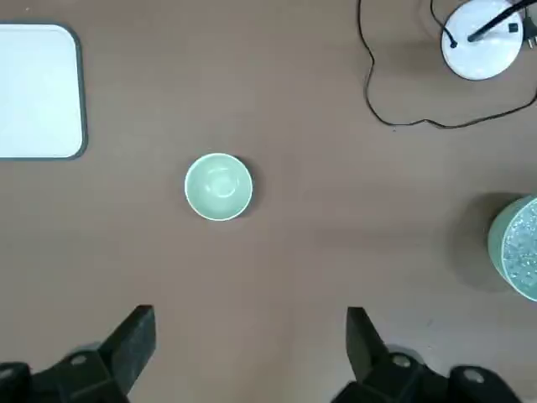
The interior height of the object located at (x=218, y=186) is 32 mm.
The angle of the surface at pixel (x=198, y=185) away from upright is 50 deg.
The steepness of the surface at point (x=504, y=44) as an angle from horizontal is 3 deg.
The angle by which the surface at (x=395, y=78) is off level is 0 deg.
